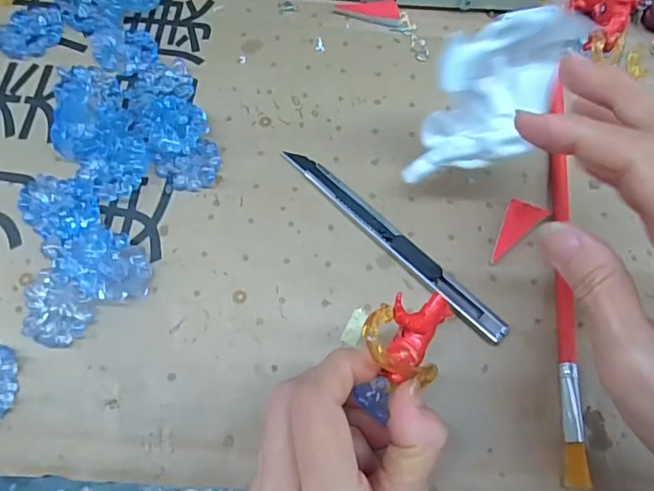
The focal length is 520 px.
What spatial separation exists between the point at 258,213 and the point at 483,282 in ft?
0.38

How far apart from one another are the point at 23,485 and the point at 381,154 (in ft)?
0.73

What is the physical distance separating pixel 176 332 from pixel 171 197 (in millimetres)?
70

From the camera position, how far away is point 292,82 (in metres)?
0.29

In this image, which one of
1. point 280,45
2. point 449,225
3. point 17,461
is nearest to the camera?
point 17,461

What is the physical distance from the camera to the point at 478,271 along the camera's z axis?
9.91 inches

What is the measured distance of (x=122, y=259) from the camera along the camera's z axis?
23.7cm

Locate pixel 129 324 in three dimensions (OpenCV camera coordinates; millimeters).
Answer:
(-89, 35, 234)

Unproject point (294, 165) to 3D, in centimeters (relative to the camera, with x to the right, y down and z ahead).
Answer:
(-1.7, -4.2, 26.9)

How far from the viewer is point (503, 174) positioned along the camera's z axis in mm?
274

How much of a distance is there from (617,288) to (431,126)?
0.11 meters

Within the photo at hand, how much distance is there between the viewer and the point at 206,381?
0.741 feet

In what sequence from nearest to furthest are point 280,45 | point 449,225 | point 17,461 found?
point 17,461
point 449,225
point 280,45

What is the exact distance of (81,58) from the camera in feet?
0.95

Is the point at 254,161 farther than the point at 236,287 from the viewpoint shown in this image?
Yes

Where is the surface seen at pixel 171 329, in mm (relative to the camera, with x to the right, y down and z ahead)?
(-70, 38, 234)

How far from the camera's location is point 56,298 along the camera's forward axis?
231mm

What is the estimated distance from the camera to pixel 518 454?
8.73 inches

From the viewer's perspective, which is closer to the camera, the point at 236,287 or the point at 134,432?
the point at 134,432

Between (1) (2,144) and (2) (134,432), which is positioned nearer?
(2) (134,432)

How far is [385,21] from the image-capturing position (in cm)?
31.2

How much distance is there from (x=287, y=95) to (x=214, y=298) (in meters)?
0.12
